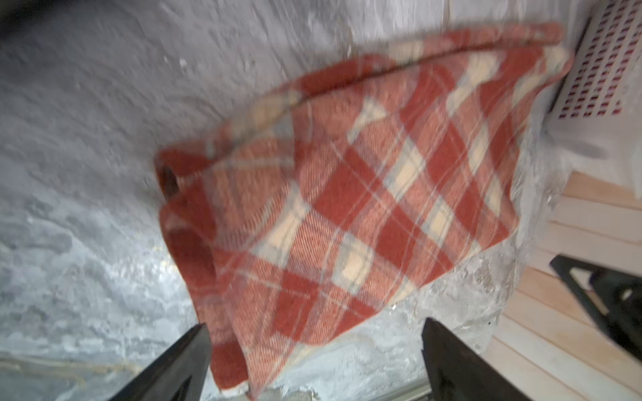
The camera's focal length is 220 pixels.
Before approaching the cloth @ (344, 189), how far must I move horizontally and vertically to be lined up? (Unit: metres) Count right and up as positive.
0.022, 0.021
Camera distance of the cloth? (Unit: metres)
0.169
